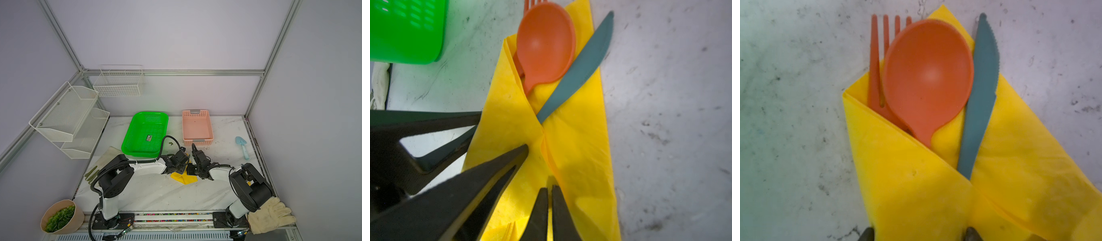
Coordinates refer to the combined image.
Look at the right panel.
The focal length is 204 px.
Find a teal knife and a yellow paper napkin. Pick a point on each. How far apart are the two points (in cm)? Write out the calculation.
Teal knife: at (981, 88), depth ≈ 9.8 cm
Yellow paper napkin: at (919, 197), depth ≈ 8.7 cm
Gap across the image ≈ 5.4 cm
Depth gap = 9.8 - 8.7 = 1.1 cm
Total distance = √(gap across the image² + depth gap²) = √(5.4² + 1.1²) = 5.5 cm
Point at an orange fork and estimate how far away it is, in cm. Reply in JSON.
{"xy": [877, 50], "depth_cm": 10.5}
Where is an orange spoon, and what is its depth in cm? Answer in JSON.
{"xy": [927, 78], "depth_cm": 9.3}
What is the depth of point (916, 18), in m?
0.106
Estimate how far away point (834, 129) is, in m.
0.104
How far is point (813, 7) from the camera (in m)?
0.108
